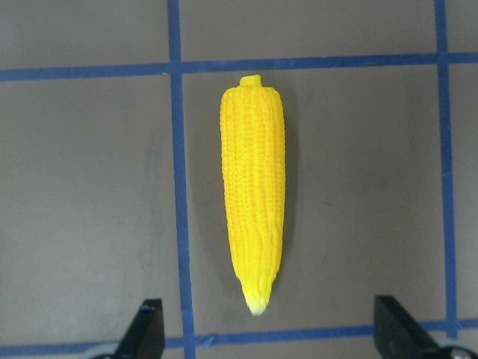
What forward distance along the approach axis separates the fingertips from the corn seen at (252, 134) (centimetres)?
~10.7 cm
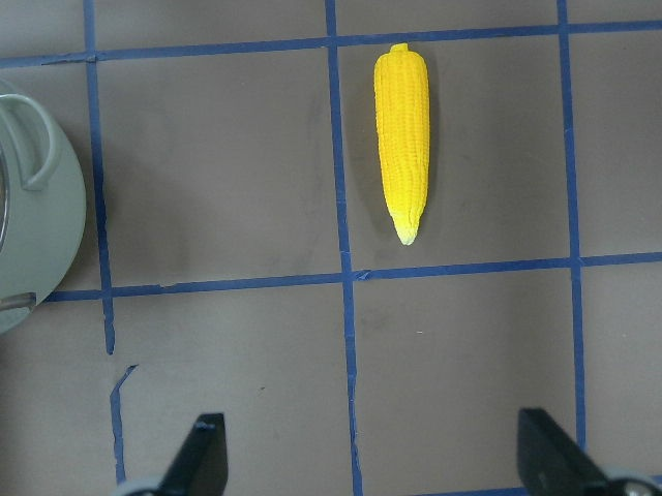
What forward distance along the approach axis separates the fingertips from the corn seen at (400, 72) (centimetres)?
~30.3 cm
